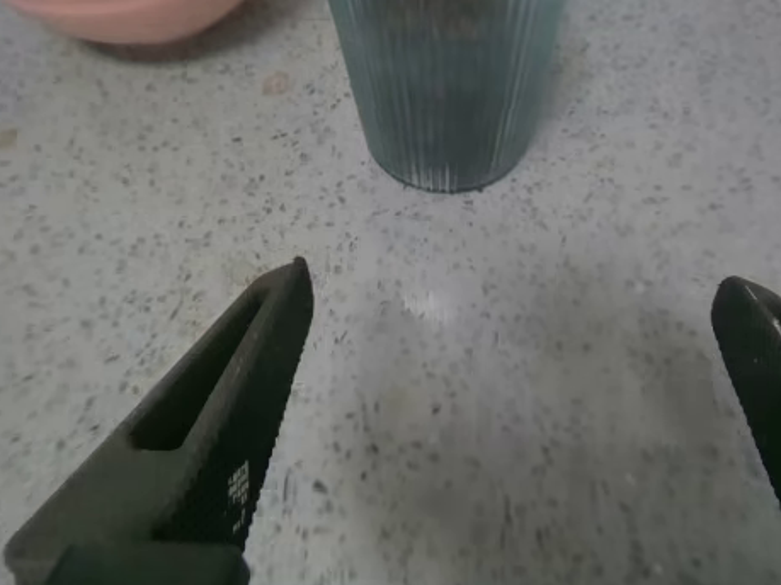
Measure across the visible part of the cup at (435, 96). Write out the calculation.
Physical size ~ 7.0 cm
Edge pixels: (354, 96), (541, 96)
Apparent size = 541 - 354 = 187 px
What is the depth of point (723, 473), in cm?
17.7
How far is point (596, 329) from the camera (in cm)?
19.9
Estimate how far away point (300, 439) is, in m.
0.177
